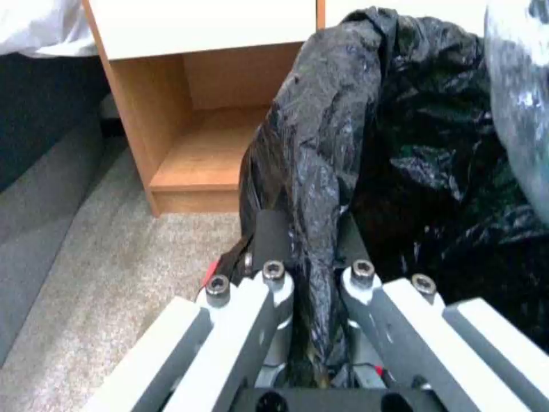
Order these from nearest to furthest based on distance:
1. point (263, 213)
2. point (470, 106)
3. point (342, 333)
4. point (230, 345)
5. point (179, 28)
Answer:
point (230, 345)
point (342, 333)
point (263, 213)
point (470, 106)
point (179, 28)

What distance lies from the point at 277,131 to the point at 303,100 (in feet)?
0.059

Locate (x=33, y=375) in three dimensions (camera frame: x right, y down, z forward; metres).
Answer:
(-0.379, 0.201, 0.435)

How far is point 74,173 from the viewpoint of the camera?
68.6cm

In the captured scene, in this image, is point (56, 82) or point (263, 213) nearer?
point (263, 213)

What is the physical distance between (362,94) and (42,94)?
566 mm

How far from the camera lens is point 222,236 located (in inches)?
23.30

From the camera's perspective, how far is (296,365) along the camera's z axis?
0.100 meters

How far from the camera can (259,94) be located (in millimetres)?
822

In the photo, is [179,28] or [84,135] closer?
[179,28]

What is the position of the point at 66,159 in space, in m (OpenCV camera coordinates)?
(-0.496, -0.080, 0.660)

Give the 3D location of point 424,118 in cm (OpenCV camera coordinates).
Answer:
(9.3, -4.0, 17.3)

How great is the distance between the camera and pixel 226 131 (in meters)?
0.744

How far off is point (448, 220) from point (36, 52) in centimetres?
58.7

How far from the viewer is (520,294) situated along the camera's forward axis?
0.192 m

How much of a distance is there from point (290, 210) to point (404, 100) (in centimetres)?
10.0

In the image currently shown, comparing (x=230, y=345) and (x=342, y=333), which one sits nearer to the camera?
(x=230, y=345)

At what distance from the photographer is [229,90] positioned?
2.696 ft

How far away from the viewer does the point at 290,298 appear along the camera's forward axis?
93 mm

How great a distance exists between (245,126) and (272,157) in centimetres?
64.0

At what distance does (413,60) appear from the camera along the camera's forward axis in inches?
5.90

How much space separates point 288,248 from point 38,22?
549 mm

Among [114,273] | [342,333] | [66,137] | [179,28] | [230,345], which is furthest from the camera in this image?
[66,137]
